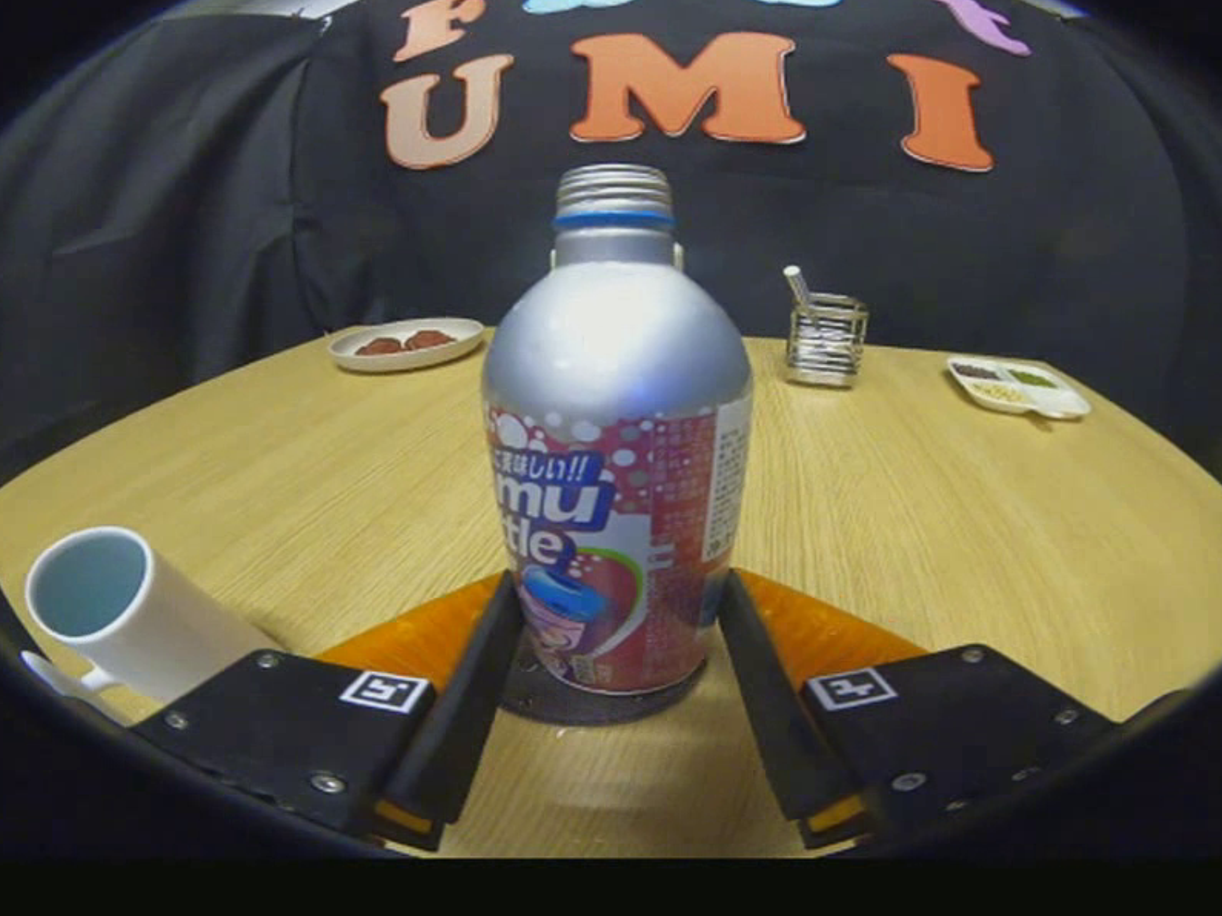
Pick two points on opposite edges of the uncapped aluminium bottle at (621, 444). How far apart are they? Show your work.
True size ≈ 6.0 cm
Edges: (489, 444), (747, 444)
Size in the image = 747 - 489 = 258 px
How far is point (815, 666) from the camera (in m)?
0.084
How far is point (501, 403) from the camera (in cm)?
10.8
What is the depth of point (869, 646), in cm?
8.9
